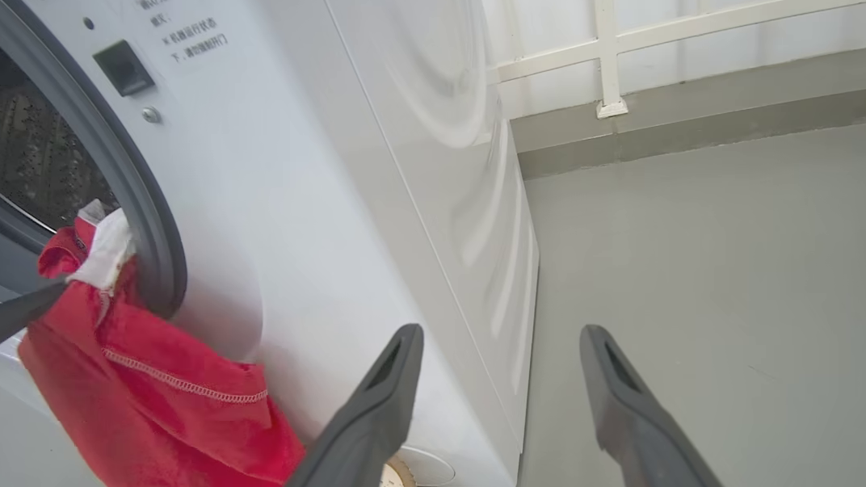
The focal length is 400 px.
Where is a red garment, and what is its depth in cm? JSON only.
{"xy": [157, 434], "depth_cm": 24.8}
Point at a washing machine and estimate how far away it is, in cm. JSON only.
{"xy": [335, 184], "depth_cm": 17.2}
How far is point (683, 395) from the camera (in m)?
0.41
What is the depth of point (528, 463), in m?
0.41
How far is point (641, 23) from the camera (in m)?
0.74
